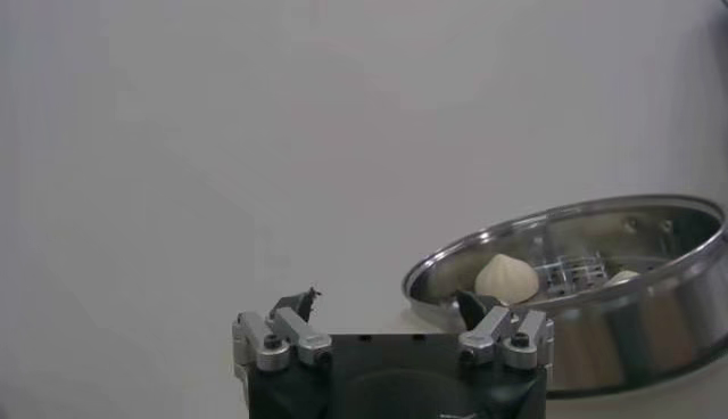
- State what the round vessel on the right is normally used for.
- It is normally used for cooking food, such as by steaming it.
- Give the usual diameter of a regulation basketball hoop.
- A regulation basketball hoop is about 46 centimetres (18 inches) across on the inside.
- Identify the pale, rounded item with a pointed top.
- It looks like a steamed bun, or baozi.
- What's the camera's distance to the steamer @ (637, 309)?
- Approximately 26.9 centimetres.
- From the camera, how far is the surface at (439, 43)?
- Approximately 65.0 centimetres.
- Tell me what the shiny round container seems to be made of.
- It seems to be made of stainless steel.
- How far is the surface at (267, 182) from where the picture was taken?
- Approximately 62.7 centimetres.
